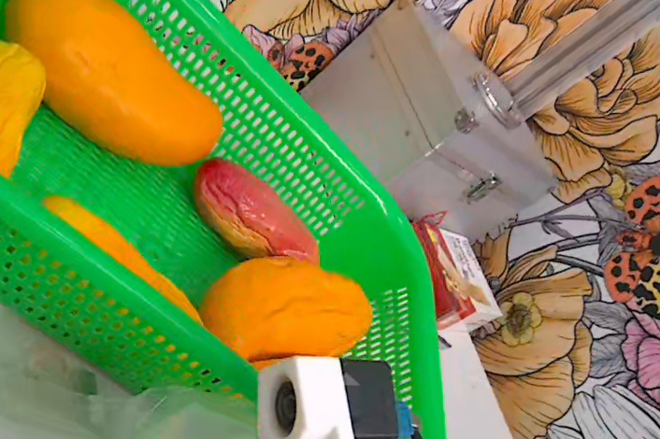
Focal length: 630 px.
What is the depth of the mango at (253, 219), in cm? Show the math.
True size ≈ 5.1 cm
Edge pixels: (228, 245), (278, 195)
Size in the image = √((278 - 228)² + (245 - 195)²) = 71 px
Distance from the camera = focal length · true size / size in the image = 630 · 5.1 / 71 = 45.3 cm
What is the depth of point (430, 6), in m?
0.66
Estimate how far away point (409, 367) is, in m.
0.44
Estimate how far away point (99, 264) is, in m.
0.26
